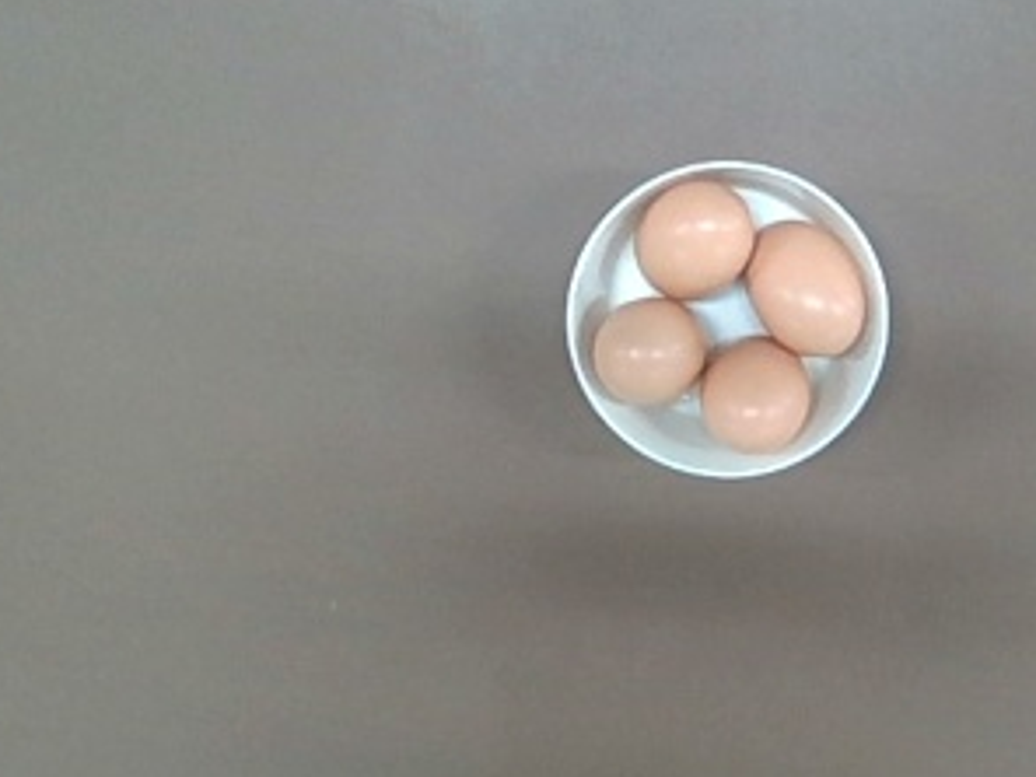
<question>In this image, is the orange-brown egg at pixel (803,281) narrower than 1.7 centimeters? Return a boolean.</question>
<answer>false</answer>
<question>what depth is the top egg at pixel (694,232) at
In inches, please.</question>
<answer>approximately 19.6 inches</answer>
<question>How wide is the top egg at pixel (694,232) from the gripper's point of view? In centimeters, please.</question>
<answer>approximately 4.4 centimeters</answer>
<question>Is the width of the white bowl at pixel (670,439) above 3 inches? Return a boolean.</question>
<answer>true</answer>
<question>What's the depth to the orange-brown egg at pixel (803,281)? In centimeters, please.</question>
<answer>approximately 50.2 centimeters</answer>
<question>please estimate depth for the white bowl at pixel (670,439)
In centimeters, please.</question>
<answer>approximately 52.2 centimeters</answer>
